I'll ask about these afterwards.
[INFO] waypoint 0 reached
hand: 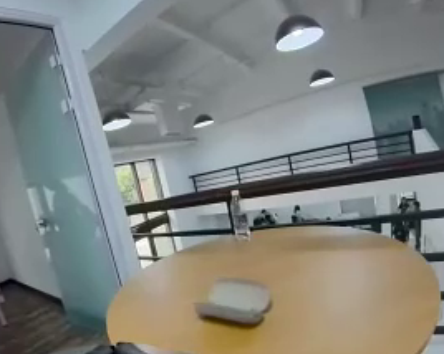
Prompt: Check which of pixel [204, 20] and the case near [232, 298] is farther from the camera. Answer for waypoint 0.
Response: pixel [204, 20]

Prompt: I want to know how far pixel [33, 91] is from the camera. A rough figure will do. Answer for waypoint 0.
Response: 1.5 m

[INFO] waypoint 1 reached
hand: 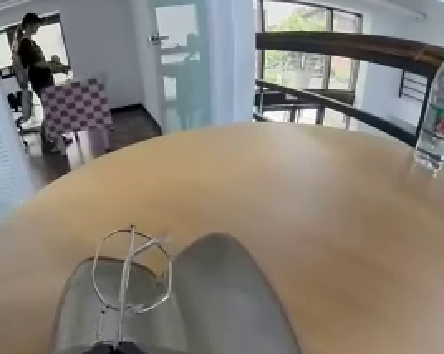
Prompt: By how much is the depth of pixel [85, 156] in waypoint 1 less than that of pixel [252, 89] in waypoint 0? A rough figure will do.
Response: 4.2 m

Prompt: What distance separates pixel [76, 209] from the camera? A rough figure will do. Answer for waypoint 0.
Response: 1.5 m

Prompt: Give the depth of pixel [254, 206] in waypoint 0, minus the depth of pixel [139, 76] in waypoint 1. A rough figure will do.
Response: 2.9 m

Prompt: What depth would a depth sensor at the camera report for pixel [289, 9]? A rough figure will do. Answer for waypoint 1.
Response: 4.4 m

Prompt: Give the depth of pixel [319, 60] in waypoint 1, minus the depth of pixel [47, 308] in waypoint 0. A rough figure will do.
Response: 3.0 m

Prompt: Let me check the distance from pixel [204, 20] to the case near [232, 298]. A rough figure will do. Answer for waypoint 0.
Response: 4.8 m

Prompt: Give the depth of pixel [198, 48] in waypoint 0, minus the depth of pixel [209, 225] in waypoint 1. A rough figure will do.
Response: 4.7 m

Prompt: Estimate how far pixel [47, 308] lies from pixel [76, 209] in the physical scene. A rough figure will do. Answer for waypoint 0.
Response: 1.6 m

